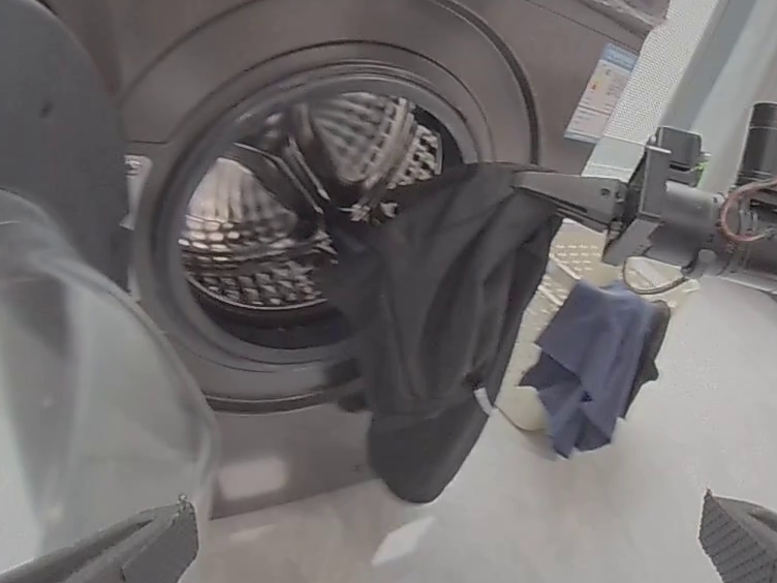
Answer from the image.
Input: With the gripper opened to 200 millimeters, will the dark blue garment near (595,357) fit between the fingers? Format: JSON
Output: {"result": false}
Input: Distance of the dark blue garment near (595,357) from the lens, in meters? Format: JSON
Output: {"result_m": 0.844}
